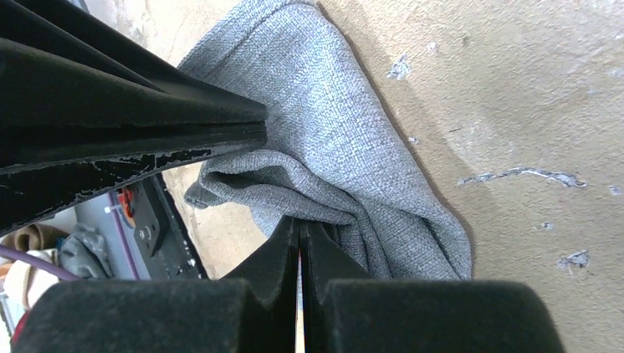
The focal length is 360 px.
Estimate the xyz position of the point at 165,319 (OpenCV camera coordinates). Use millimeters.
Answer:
(-13, 13, 32)

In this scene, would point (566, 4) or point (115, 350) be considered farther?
point (566, 4)

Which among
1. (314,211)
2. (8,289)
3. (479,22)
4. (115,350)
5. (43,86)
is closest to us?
(115,350)

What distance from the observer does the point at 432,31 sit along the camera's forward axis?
10.4cm

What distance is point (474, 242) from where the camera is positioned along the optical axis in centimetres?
10.9

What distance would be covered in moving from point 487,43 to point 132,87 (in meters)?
0.088

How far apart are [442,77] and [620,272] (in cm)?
6.4

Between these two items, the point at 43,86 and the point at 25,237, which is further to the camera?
the point at 25,237

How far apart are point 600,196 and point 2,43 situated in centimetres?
12.5

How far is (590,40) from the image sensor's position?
7.8 cm

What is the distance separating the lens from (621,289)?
0.084 meters

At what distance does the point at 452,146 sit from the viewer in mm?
107

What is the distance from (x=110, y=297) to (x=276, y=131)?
0.098 metres

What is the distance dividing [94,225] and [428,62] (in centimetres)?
63.2

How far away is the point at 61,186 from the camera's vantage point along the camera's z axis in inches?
3.11

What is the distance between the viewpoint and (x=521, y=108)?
0.091m

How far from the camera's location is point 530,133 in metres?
0.091

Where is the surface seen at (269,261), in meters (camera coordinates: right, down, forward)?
(-0.010, 0.021, 0.089)

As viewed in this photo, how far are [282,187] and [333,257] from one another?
1.67 inches

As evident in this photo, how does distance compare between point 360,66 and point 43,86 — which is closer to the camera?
point 43,86

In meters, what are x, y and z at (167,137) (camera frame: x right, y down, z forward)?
(-0.038, -0.010, 0.095)

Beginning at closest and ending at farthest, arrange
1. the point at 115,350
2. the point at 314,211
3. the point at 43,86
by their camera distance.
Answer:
the point at 115,350
the point at 43,86
the point at 314,211

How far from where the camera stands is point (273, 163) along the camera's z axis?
0.412 ft
